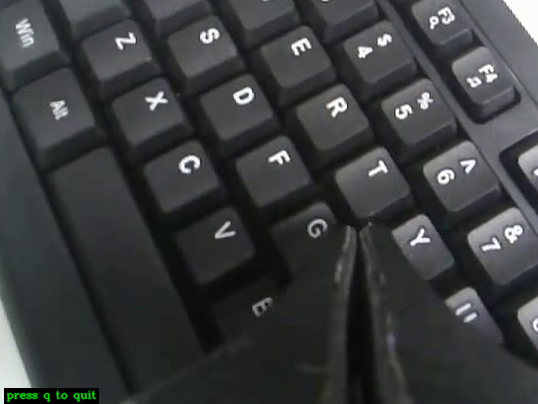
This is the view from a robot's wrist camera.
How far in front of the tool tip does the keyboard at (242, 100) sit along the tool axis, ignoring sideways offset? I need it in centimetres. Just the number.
3.2

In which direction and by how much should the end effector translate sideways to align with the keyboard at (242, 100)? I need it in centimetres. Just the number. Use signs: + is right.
-2.8

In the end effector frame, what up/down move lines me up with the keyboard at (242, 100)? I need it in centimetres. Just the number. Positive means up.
3.5

